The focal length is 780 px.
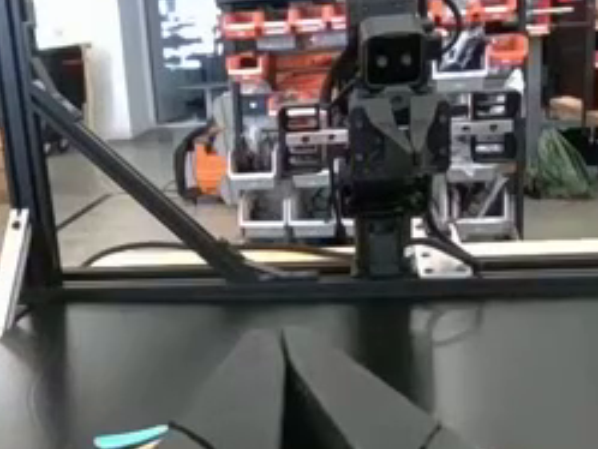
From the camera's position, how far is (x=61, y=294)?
0.826m

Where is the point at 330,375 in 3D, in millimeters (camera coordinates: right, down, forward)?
(3, 17, 88)

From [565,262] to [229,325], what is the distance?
0.359 m

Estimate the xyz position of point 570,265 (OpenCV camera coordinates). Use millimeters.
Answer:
(273, 42, 831)

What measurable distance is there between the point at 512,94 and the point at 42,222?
1.728 meters

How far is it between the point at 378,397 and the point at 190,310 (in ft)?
2.306

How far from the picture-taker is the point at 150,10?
17.088 ft

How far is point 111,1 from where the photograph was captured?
508.3 cm

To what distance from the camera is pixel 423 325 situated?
2.323ft

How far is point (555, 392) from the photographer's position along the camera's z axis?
579mm

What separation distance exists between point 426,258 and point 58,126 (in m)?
0.409

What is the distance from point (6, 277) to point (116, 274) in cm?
13.0

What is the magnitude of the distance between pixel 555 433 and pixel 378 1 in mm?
359

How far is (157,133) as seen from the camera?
5293 millimetres

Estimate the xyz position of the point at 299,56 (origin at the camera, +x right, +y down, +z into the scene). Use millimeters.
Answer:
(-9, -523, 2425)

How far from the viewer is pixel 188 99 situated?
17.430 ft

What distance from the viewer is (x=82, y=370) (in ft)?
2.129

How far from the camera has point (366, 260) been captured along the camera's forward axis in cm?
79.2
